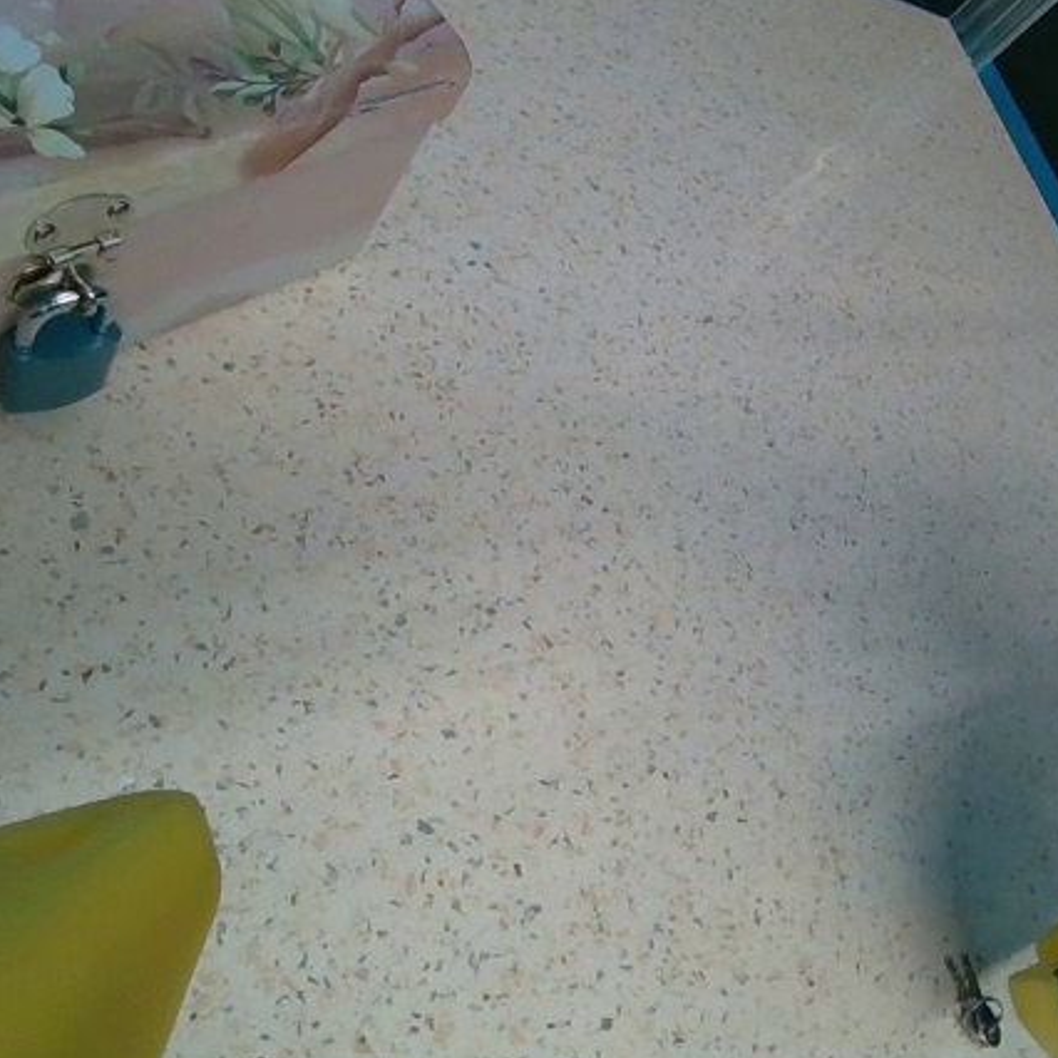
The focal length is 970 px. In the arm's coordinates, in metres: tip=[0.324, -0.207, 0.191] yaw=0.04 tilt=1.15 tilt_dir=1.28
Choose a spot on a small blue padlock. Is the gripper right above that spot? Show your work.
Small blue padlock: pixel (58, 353)
Where the gripper would land: (219, 988)
Offset right in the image ≈ -0.076 m
Offset up in the image ≈ 0.122 m
Image right, in the arm's axes = (cos(yaw), sin(yaw)) = (cos(0.04), sin(0.04)) = (0.999, 0.040)
Image up, in the arm's axes = (-sin(yaw), cos(yaw)) = (-0.040, 0.999)
Move = offset right · image right + offset up · image up = -0.076 · (0.999, 0.040) + 0.122 · (-0.040, 0.999) = (-0.081, 0.119) m
Goal = tip + move = (0.324, -0.207) + (-0.081, 0.119) = (0.243, -0.088) m
Length of the move = √((-0.081)² + 0.119²) = 0.144 m
Lined up (within 0.02 m)? 0.144 ≥ 0.02, so no
